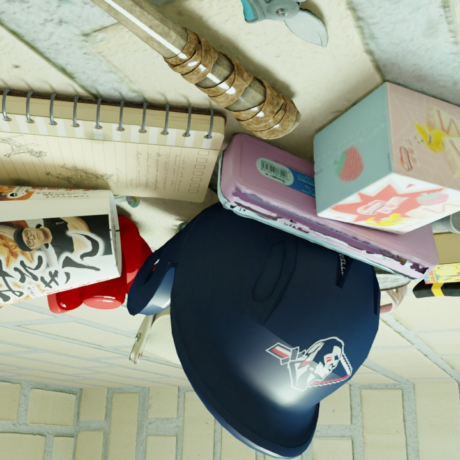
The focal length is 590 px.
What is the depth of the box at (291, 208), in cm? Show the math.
Edge pixels: (218, 164), (438, 261)
Real size: about 21.4 cm
Size in pixels = sqrt((438 - 218)^2 + (261 - 164)^2) = 240 px
Depth = focal length * real size / size in pixels = 590 * 21.4 / 240 = 52.6 cm
